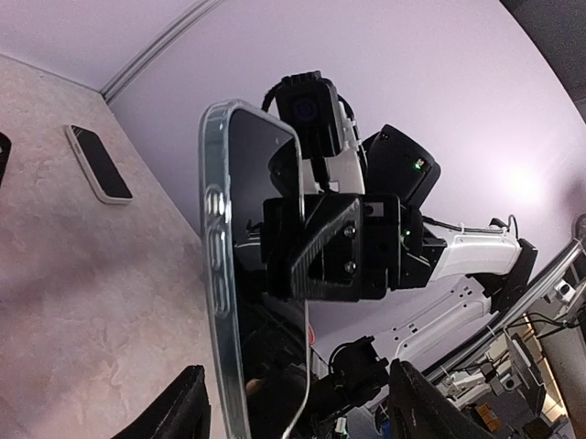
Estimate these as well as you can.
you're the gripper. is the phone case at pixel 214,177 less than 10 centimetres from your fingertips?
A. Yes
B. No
A

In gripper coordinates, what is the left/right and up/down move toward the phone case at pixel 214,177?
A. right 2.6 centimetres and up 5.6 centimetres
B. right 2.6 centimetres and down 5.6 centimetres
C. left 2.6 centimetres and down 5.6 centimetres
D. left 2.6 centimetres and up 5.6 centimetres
D

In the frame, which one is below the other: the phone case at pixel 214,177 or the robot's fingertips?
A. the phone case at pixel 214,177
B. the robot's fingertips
B

